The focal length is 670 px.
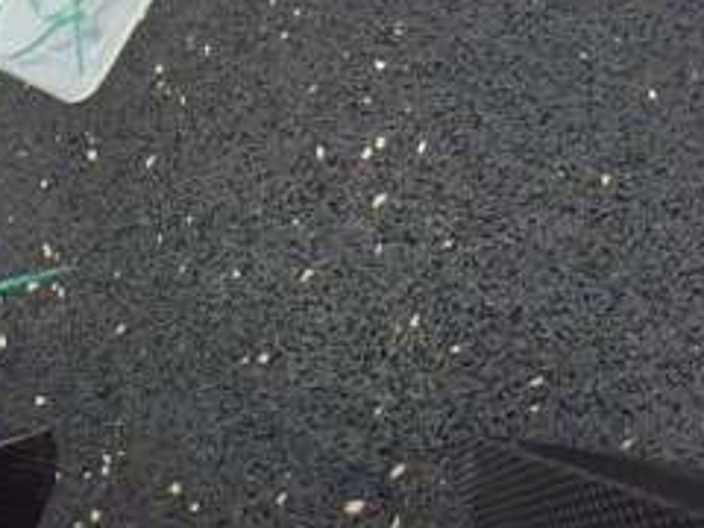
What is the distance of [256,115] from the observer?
0.27 metres

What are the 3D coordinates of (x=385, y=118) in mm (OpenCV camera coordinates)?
(14, -56, 254)

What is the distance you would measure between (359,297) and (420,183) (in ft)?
0.16

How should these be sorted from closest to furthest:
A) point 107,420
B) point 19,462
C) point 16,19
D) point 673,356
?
1. point 19,462
2. point 673,356
3. point 107,420
4. point 16,19

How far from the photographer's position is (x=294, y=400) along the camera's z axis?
23.7 centimetres

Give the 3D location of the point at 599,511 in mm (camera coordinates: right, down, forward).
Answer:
(29, 28, 69)

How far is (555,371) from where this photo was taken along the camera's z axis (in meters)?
0.21

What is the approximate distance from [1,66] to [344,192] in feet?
0.72

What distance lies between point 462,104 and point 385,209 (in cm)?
5.0

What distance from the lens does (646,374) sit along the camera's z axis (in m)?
0.20

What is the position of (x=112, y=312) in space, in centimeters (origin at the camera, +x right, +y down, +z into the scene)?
(-10.1, 2.1, 27.1)

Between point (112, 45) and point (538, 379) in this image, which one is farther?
point (112, 45)

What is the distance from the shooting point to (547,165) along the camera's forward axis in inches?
9.06

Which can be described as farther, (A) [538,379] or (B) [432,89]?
(B) [432,89]

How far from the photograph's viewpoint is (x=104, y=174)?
29.1cm

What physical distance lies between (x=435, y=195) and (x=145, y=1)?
184 mm

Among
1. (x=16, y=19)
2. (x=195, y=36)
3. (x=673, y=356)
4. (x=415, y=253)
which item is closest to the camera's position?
(x=673, y=356)

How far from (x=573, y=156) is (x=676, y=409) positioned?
3.69 inches

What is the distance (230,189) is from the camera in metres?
0.27

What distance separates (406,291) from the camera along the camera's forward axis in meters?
0.23

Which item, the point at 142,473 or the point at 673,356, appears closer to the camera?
the point at 673,356

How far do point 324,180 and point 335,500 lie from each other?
0.391 ft

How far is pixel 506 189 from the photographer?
0.23m
